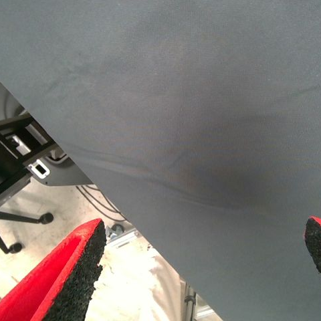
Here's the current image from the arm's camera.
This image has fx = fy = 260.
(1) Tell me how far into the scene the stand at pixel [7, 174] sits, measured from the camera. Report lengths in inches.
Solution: In camera coordinates, the stand at pixel [7, 174] has a depth of 19.2 in.
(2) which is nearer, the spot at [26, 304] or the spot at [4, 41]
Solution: For the spot at [26, 304] versus the spot at [4, 41], closer to the camera is the spot at [26, 304].
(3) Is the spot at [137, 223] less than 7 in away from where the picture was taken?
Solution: nope
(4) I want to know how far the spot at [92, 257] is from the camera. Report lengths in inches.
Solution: The estimated depth of the spot at [92, 257] from the camera is 3.4 in.
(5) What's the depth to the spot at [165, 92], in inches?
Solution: The camera depth at the spot at [165, 92] is 8.4 in.
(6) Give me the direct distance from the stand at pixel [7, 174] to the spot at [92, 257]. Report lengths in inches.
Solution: Straight-line distance, the stand at pixel [7, 174] to the spot at [92, 257]: 18.7 in.
